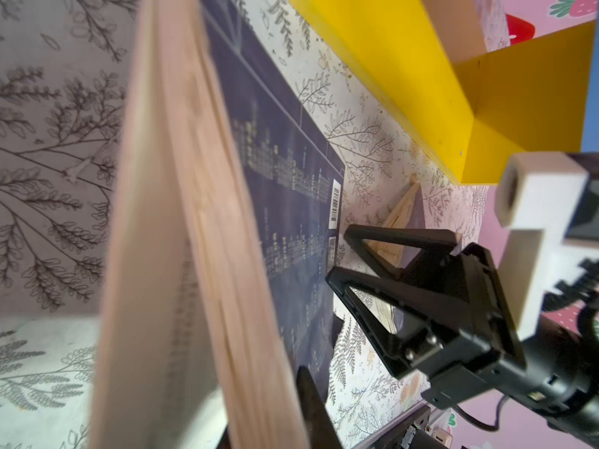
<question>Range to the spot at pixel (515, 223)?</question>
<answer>0.14 m, roughly.</answer>
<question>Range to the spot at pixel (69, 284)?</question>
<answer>0.10 m, roughly.</answer>
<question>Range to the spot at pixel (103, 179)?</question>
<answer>0.11 m, roughly.</answer>
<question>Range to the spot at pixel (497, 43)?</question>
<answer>0.51 m, roughly.</answer>
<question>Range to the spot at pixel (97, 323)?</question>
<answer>0.11 m, roughly.</answer>
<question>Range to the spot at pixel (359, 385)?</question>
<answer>0.29 m, roughly.</answer>
